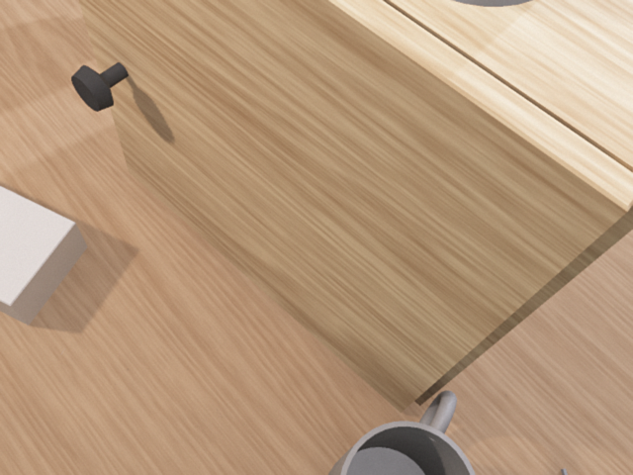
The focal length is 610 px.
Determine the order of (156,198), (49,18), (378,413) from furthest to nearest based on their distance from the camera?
(49,18) → (156,198) → (378,413)

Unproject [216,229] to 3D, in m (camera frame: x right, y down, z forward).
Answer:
(-0.073, -0.006, 0.444)

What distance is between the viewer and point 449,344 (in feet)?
1.027

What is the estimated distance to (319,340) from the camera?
17.74 inches

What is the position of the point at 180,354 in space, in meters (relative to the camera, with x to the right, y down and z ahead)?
(-0.098, 0.085, 0.438)

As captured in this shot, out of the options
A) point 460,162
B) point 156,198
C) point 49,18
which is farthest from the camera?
point 49,18

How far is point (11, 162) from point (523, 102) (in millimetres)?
437

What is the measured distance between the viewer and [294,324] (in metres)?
0.459

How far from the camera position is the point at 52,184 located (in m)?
0.491

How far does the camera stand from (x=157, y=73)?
338 mm

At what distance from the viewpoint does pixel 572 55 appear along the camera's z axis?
206 mm

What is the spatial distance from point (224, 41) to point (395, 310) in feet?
0.536

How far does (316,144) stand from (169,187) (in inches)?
8.32

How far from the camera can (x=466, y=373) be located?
45.6 centimetres

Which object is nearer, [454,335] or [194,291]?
[454,335]

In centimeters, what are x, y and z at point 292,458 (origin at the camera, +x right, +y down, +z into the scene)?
(-1.7, 15.1, 41.4)

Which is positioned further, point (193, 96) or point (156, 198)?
point (156, 198)

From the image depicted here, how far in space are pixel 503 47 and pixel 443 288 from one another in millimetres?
116

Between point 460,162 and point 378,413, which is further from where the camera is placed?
point 378,413

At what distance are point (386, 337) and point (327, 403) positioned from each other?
9.8cm

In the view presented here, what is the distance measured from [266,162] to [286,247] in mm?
74

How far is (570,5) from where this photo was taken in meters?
0.218

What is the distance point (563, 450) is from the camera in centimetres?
43.7
